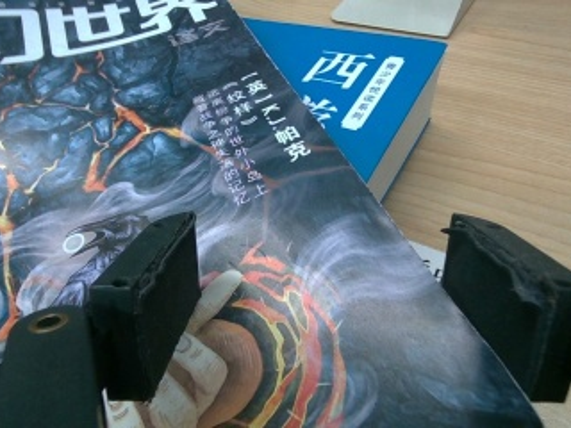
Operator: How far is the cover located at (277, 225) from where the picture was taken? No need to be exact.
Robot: 0.10 meters.
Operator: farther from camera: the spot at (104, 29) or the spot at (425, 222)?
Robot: The spot at (104, 29).
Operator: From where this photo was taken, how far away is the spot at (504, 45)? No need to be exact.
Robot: 0.22 meters.
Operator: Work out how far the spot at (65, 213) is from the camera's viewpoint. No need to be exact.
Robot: 0.12 meters.
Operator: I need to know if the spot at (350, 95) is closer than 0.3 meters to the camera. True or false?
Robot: True.
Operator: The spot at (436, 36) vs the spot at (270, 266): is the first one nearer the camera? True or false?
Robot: False.
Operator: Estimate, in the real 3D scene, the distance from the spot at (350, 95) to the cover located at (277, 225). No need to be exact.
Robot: 0.08 meters.
